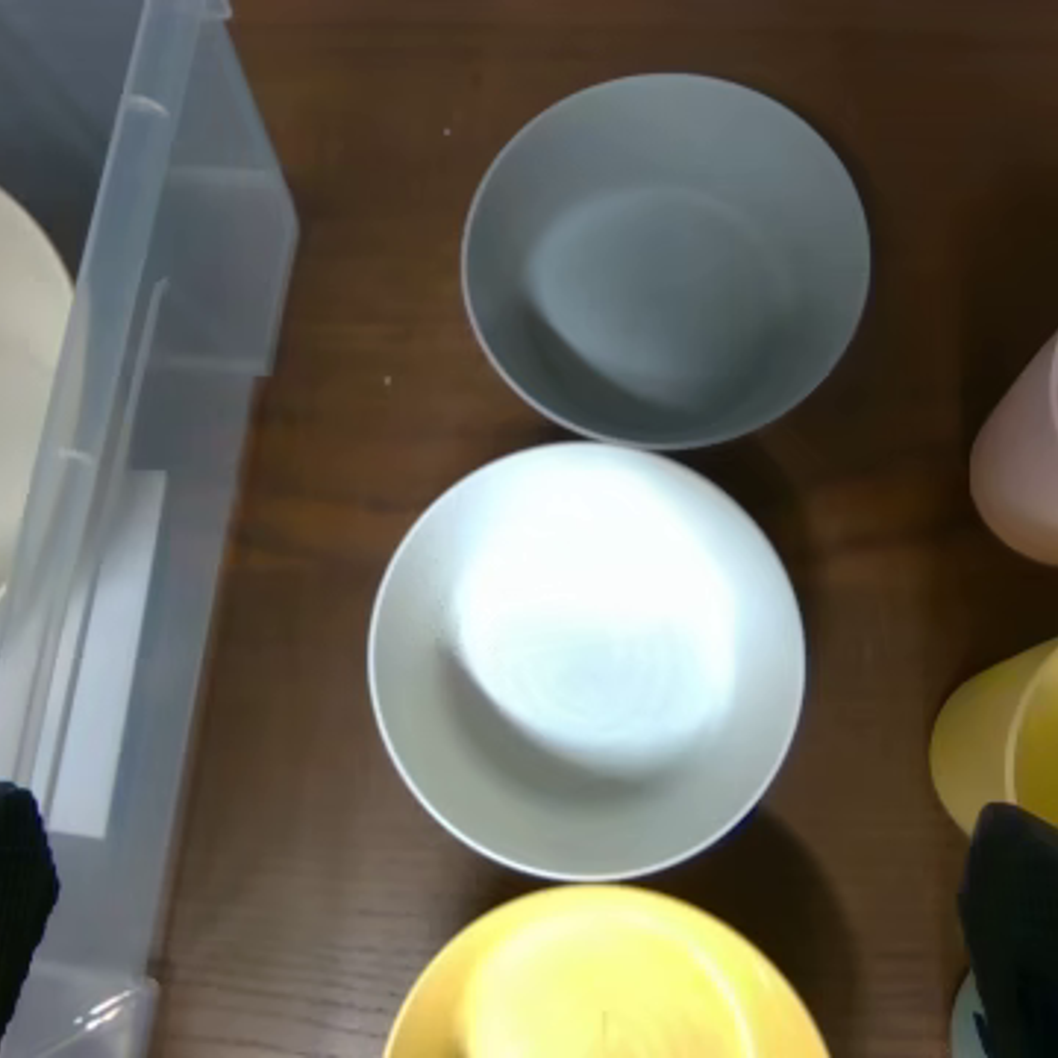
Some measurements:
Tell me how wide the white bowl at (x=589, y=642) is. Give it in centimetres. 11.8 cm
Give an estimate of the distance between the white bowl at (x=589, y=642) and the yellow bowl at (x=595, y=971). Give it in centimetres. 9.9 cm
